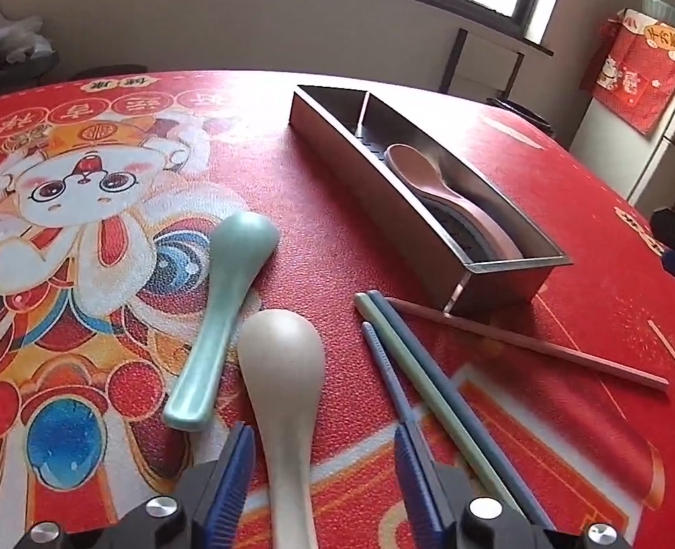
Find the real distance, not the image one, between the point at column 267, row 311 and the point at column 540, row 387.
[A] 27.0 cm
[B] 49.0 cm
[C] 14.9 cm

C

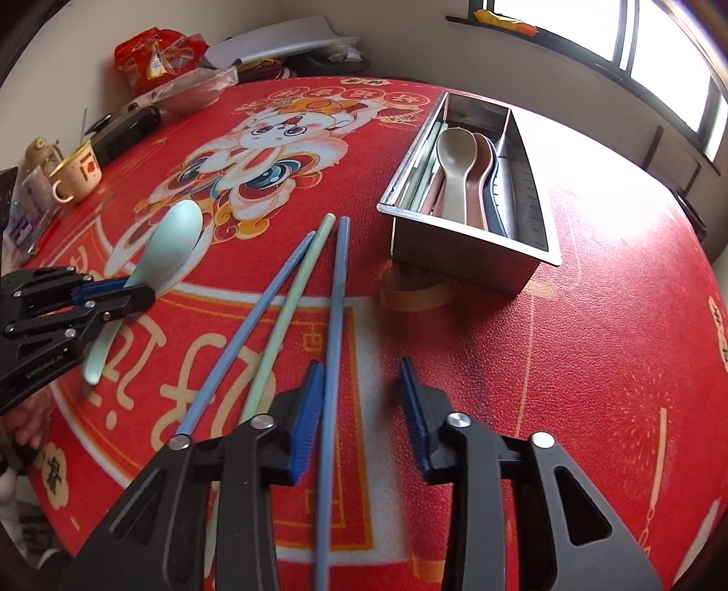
Find the real distance, not the image one, between the point at column 568, row 443 and the point at column 224, row 206.
[A] 15.5 cm
[B] 53.7 cm
[C] 28.8 cm

C

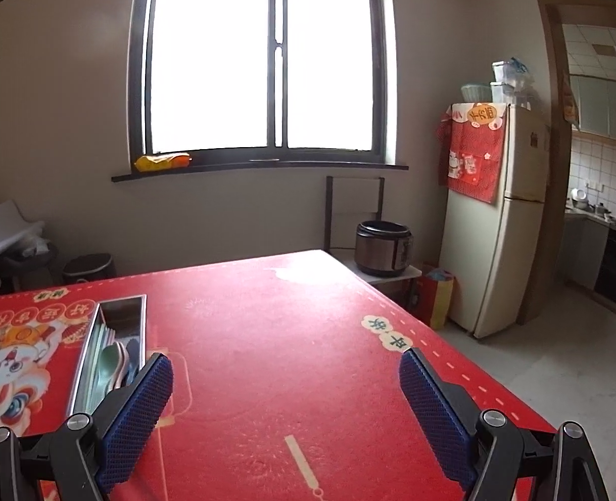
Find the real distance, not the image one, between the point at column 119, row 311 and the point at column 290, row 32.
[A] 766.2 cm
[B] 74.3 cm
[C] 352.0 cm
[D] 161.7 cm

D

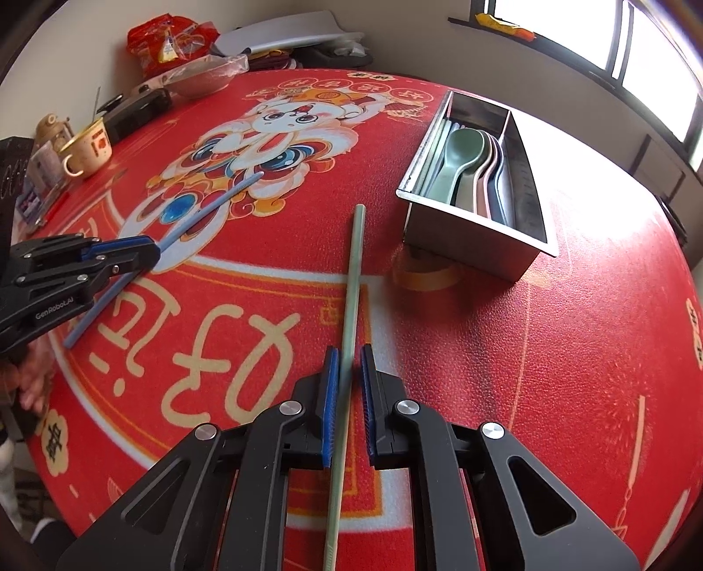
Find the real distance, not the image one, between the point at column 220, row 265 and the point at column 317, row 519.
[A] 9.1 cm
[B] 15.5 cm

B

